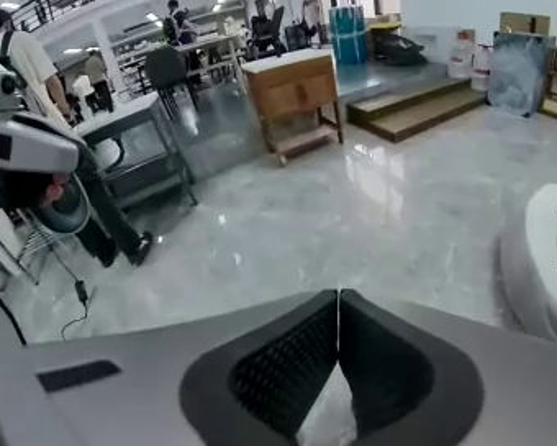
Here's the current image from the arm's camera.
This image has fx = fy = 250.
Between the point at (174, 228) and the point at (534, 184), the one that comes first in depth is the point at (534, 184).
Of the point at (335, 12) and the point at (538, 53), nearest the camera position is the point at (538, 53).
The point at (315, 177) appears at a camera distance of 1.7 meters.
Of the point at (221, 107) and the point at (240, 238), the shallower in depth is the point at (240, 238).
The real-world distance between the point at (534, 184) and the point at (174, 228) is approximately 2.4 meters.
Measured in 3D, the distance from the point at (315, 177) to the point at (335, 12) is 3.0 meters.
